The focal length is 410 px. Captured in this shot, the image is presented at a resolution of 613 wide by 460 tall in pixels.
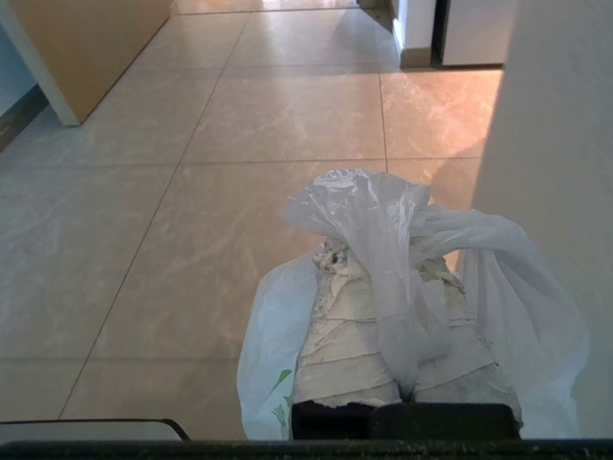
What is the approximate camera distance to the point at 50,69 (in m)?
1.36

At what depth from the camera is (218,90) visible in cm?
160.0

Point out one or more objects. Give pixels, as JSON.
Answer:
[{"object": "trash bag", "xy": [375, 211]}]

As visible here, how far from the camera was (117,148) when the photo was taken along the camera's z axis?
1.38m

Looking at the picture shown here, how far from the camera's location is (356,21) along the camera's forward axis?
1.96 metres

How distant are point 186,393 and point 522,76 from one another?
748 mm

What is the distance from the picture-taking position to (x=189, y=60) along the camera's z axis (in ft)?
5.92

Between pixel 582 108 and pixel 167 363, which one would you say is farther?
pixel 167 363

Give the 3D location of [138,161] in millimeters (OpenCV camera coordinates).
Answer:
(-514, -211, 1322)

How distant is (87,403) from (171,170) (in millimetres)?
689

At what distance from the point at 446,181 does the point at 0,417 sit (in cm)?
109.5

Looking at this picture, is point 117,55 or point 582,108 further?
point 117,55

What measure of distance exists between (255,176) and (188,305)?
1.467ft

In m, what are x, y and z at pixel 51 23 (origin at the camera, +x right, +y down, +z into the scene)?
(-0.798, -0.647, 1.368)

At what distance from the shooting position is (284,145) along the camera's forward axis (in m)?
1.31

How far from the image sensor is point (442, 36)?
1477 millimetres

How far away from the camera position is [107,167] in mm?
1315

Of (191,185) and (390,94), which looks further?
(390,94)
